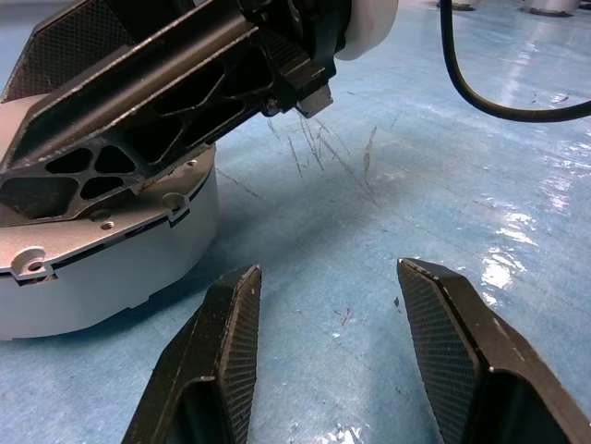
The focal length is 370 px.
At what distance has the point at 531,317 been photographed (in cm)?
12.2

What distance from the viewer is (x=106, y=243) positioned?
8.9 centimetres

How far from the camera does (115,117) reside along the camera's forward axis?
70mm

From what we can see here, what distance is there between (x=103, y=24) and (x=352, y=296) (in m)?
0.120

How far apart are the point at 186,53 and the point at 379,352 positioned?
9.4 cm

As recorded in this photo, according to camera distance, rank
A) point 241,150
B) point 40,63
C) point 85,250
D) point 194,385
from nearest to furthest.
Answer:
point 194,385 < point 85,250 < point 40,63 < point 241,150

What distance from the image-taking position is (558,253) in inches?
5.84

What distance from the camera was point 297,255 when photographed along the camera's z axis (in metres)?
0.138

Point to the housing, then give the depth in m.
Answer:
(111,268), 0.092 m

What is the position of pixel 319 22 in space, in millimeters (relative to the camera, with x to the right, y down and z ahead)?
(6, -49, 87)

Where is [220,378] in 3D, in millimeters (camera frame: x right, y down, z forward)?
(-13, 27, 63)

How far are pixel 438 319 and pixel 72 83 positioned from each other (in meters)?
0.092

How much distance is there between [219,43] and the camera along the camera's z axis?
2.85 inches

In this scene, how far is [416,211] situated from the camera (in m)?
0.166

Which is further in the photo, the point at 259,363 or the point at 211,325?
the point at 259,363

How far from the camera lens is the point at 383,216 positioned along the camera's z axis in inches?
6.31

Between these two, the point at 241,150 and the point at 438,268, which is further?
the point at 241,150

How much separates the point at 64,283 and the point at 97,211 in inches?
0.75
